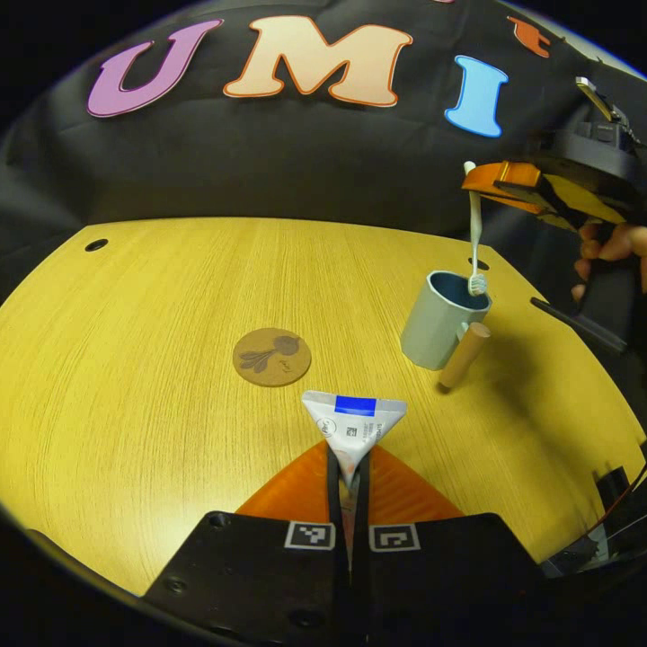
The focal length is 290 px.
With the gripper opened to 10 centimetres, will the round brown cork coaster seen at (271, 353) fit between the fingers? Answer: yes
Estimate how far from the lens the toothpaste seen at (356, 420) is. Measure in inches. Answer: 5.1 inches
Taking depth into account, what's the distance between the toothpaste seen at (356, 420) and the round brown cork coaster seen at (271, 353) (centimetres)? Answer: 17.2 centimetres
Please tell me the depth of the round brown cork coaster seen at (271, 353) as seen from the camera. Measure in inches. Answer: 11.0 inches
